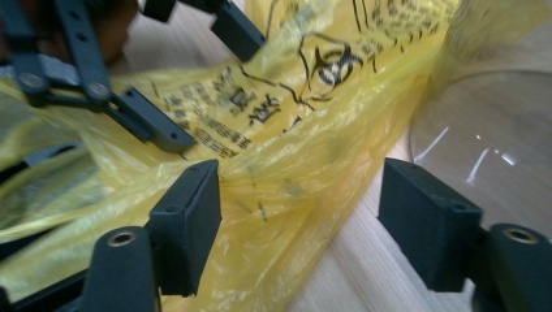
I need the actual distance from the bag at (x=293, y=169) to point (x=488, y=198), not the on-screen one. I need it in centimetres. 9.4
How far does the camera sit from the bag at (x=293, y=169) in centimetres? 12.2
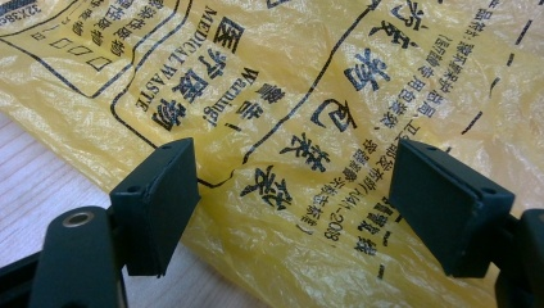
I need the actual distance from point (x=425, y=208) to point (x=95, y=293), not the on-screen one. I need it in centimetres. 8.5
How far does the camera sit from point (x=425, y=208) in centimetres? 8.4
